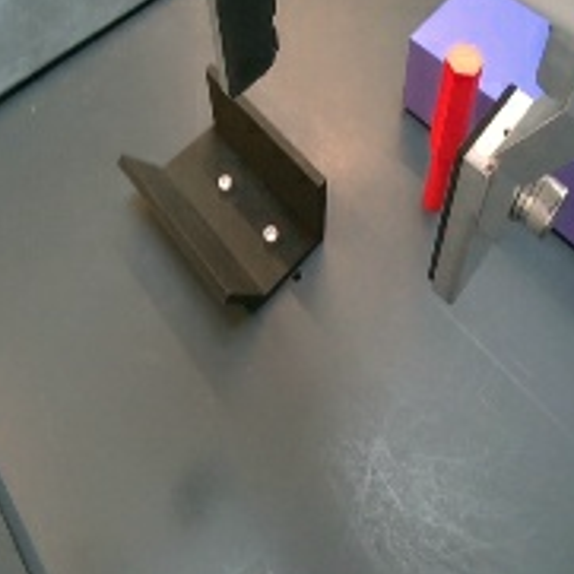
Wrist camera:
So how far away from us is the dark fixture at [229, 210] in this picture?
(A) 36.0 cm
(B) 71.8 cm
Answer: (A)
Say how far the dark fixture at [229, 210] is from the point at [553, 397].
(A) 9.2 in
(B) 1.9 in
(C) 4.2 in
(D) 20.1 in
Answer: (A)
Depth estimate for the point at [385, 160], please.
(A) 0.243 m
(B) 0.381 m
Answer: (B)
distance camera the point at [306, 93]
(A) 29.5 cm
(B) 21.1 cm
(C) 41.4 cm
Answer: (C)
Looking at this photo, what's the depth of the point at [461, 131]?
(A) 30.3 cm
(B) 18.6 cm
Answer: (A)
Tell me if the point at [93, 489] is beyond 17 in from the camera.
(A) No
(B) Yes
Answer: (A)
